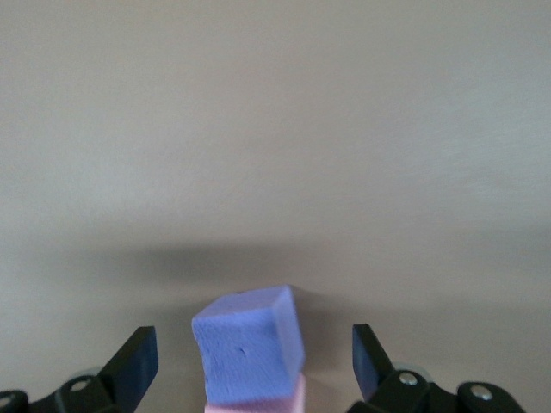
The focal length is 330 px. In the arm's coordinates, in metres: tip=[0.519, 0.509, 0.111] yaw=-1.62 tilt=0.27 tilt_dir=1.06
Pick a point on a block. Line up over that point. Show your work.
Block: pixel (247, 331)
Going straight down, the gripper lands at: (270, 312)
Offset right in the image ~ -0.013 m
Offset up in the image ~ -0.011 m
Image right, in the arm's axes = (cos(yaw), sin(yaw)) = (cos(-1.62), sin(-1.62)) = (-0.049, -0.999)
Image up, in the arm's axes = (-sin(yaw), cos(yaw)) = (0.999, -0.049)
Move = offset right * image right + offset up * image up = -0.013 * (-0.049, -0.999) + (-0.011) * (0.999, -0.049) = (-0.010, 0.014) m
New position = tip + move = (0.519, 0.509) + (-0.010, 0.014) = (0.509, 0.523) m
Length of the move = sqrt((-0.010)**2 + 0.014**2) = 0.017 m
Lined up to begin with (within 0.02 m)? 0.017 < 0.02, so yes
